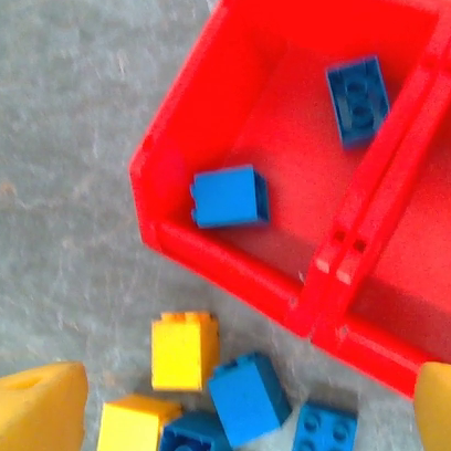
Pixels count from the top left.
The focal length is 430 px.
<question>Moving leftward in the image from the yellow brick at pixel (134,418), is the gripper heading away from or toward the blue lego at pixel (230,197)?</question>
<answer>away from</answer>
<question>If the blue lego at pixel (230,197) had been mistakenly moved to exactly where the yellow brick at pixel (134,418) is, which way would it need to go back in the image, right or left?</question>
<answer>right</answer>
